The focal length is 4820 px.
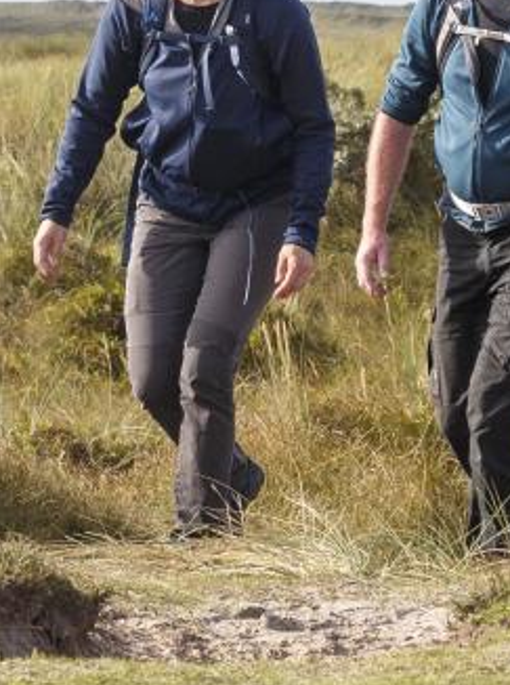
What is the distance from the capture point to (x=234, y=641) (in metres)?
11.5

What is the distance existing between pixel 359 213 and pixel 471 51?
14.9 m

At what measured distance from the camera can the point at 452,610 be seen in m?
11.7

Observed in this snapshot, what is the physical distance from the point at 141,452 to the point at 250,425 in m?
0.60

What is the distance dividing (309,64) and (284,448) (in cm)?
346

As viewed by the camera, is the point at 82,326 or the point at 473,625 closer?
the point at 473,625

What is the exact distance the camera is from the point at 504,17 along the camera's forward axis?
13.3 m

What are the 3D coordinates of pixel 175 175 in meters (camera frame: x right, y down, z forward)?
(-0.24, -0.50, 14.57)

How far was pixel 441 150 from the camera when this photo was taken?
45.4ft

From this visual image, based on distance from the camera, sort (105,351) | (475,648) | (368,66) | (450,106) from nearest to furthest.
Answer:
(475,648)
(450,106)
(105,351)
(368,66)

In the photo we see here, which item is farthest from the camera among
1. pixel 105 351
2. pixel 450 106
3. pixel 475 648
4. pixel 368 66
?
pixel 368 66

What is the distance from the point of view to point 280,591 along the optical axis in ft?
41.7

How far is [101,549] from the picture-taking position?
14128mm

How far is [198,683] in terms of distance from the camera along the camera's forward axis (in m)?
9.58

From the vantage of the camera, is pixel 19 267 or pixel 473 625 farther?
pixel 19 267

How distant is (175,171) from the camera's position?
47.6 ft

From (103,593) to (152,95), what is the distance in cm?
303

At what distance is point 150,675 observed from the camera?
9.69 metres

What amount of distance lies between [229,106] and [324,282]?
442 inches

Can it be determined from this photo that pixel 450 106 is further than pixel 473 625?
Yes

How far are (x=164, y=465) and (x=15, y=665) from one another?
26.3 ft

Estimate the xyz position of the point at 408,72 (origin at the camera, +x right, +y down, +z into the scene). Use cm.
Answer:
(45, -79, 1406)

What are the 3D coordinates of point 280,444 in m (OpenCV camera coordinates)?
(0.09, 0.37, 17.55)
